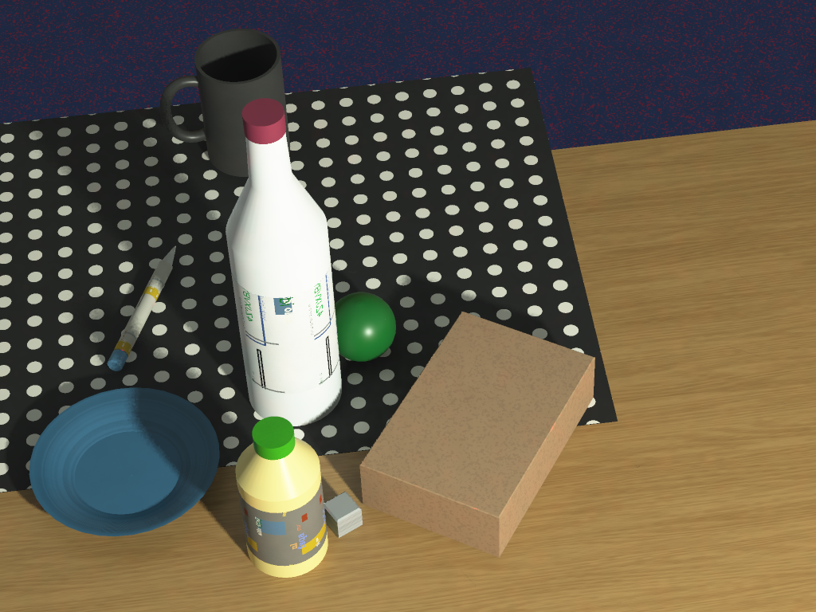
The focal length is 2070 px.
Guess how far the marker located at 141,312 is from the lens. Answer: 1.73 meters
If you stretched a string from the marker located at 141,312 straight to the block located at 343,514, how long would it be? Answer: 0.28 meters
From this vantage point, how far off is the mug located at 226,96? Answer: 1.79 meters
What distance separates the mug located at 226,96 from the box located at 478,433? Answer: 0.41 meters
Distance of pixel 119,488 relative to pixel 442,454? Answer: 0.26 meters
